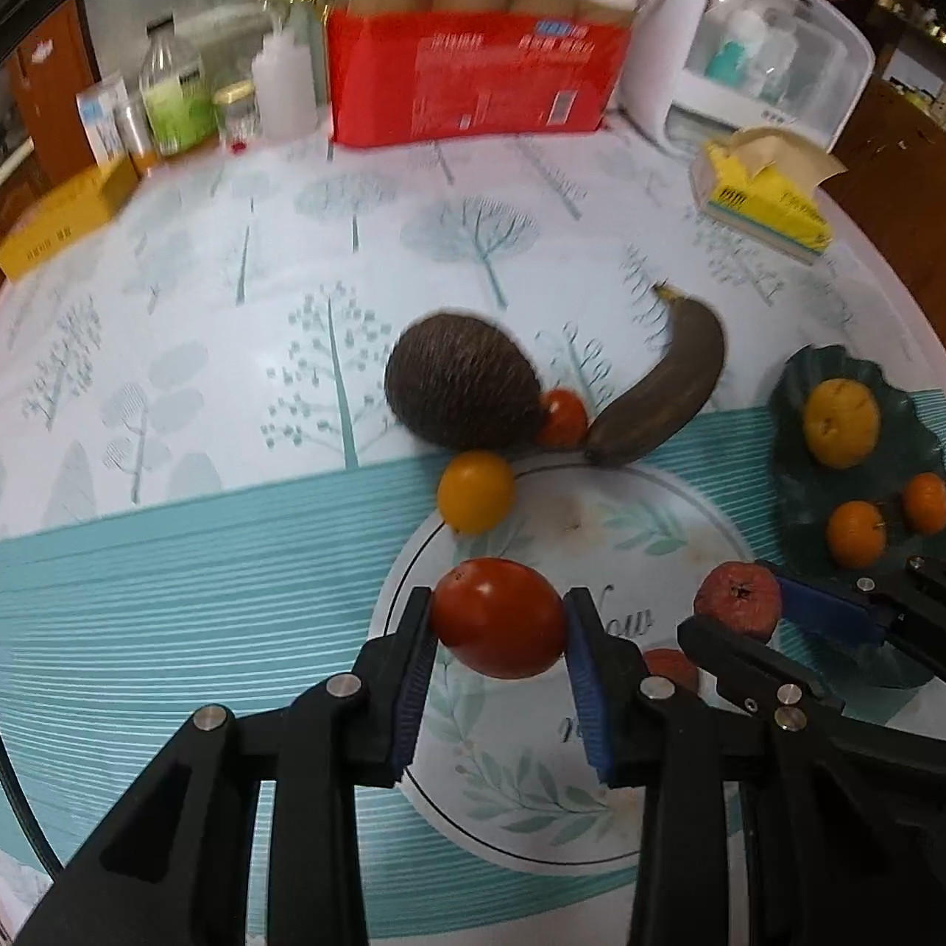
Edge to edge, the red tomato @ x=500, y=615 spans 0.034m.
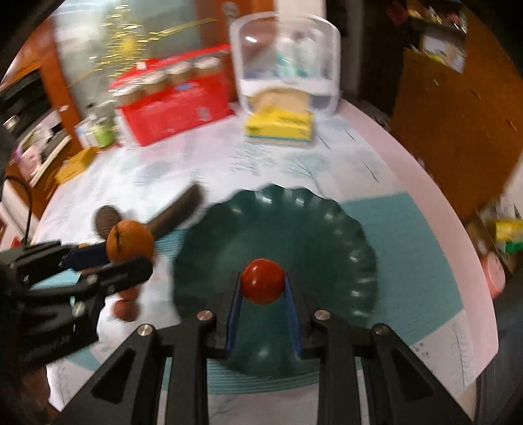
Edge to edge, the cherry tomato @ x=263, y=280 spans 0.025m.
